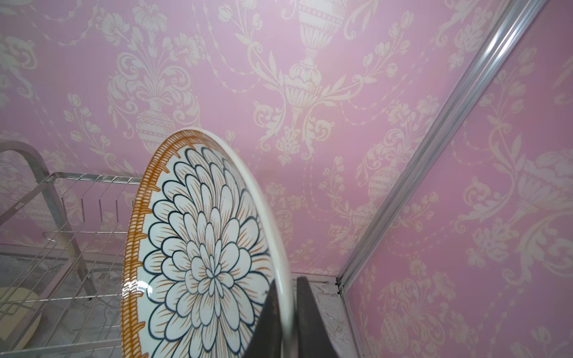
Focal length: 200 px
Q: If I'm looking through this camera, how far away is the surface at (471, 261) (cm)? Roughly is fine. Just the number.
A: 37
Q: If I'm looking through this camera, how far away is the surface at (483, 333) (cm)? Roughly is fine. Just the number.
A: 34
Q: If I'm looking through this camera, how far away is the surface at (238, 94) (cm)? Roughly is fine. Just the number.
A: 40
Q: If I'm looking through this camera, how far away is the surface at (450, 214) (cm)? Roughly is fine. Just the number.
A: 42
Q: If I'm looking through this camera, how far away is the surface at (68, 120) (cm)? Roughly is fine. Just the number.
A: 41
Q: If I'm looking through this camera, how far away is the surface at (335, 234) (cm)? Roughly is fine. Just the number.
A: 63
